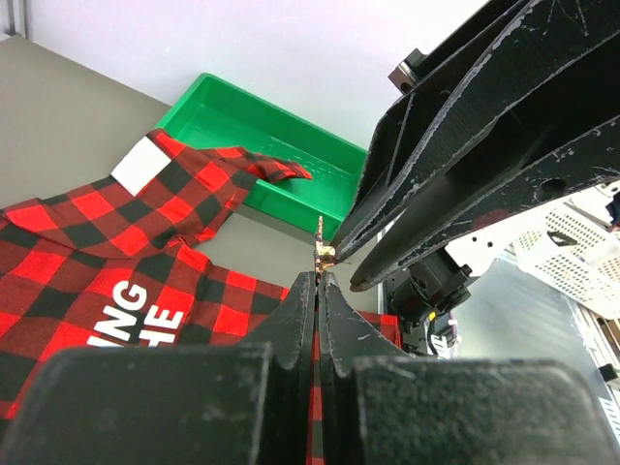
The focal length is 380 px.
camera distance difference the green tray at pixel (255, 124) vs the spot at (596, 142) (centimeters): 64.6
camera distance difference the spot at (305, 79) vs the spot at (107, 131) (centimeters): 12.6
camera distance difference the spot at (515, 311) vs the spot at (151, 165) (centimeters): 22.3
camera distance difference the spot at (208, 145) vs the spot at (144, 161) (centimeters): 14.2
